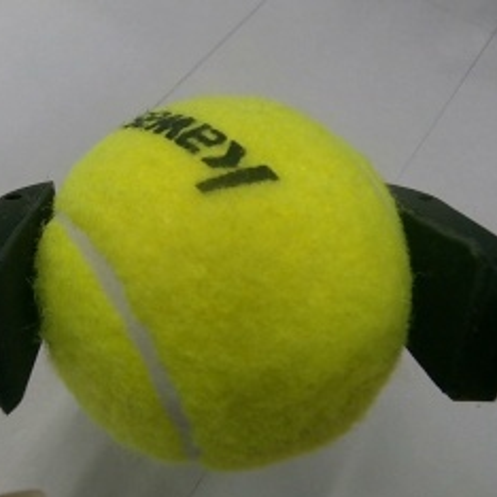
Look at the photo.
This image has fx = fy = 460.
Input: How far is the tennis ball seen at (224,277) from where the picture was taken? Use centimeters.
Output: 6.7 centimeters
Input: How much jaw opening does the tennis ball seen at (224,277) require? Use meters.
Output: 0.066 meters
